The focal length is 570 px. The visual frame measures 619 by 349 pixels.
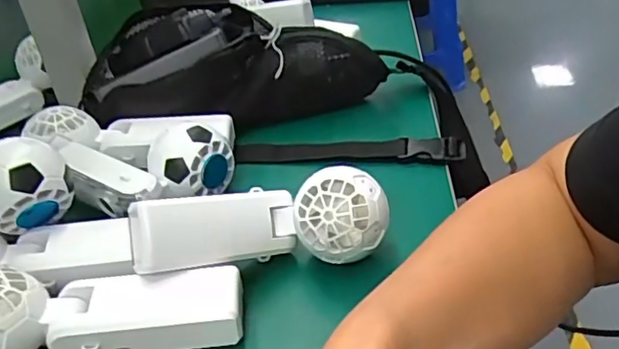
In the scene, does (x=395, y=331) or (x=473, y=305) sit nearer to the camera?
(x=395, y=331)

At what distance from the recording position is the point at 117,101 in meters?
0.533

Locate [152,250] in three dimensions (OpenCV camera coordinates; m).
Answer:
(-0.091, 0.044, 0.337)

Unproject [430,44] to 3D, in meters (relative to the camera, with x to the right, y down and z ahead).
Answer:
(0.537, -0.575, 2.525)

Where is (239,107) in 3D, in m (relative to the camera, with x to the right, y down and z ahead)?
(-0.063, -0.061, 0.527)

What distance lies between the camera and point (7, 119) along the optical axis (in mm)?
612

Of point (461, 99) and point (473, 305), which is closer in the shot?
point (473, 305)

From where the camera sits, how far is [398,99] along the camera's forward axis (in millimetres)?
592

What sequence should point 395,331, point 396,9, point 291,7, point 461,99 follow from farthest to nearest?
point 461,99, point 396,9, point 291,7, point 395,331

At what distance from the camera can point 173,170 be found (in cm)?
42.7

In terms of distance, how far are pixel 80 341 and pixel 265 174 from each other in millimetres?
219

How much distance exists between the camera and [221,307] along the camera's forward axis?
1.090 feet

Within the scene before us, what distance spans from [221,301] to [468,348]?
0.491 feet

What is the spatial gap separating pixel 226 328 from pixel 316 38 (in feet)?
0.981

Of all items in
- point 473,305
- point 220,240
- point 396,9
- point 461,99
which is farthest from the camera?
point 461,99

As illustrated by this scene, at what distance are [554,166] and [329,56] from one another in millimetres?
275

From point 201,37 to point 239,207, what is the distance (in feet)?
0.717

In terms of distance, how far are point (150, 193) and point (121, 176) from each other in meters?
0.026

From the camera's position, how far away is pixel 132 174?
0.421 metres

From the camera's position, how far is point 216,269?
0.359 meters

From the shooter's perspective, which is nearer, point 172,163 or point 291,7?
point 172,163

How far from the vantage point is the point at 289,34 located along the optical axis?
54.9 centimetres

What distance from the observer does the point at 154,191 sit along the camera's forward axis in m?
0.412
